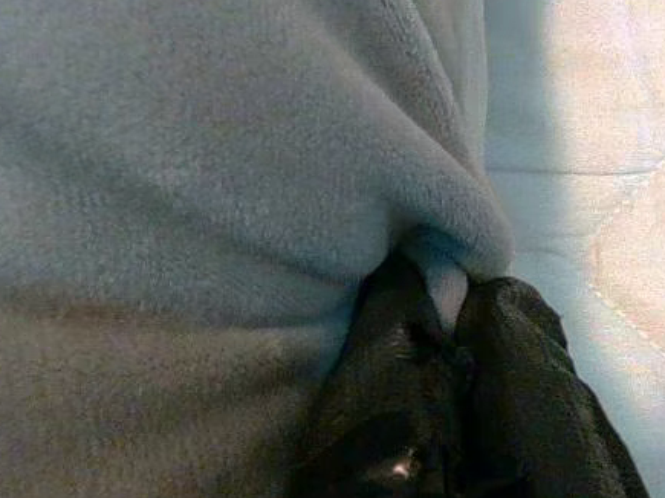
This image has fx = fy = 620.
Q1. distance from camera to the surface at (222,274)?
1: 43 millimeters
2: 26 millimeters
3: 16 millimeters
4: 71 millimeters
A1. 4

Q2. distance from camera to the surface at (291,122)?
1: 47 millimeters
2: 32 millimeters
3: 70 millimeters
4: 22 millimeters
A2. 3

Q3. distance from camera to the surface at (294,67)?
1: 122 millimeters
2: 69 millimeters
3: 216 millimeters
A3. 2

Q4. distance from camera to the surface at (90,153)?
1: 22 millimeters
2: 37 millimeters
3: 63 millimeters
A4. 3

Q5. distance from camera to the surface at (407,46)?
1: 80 millimeters
2: 168 millimeters
A5. 1

Q6. distance from camera to the surface at (395,255)?
1: 48 millimeters
2: 86 millimeters
A6. 2

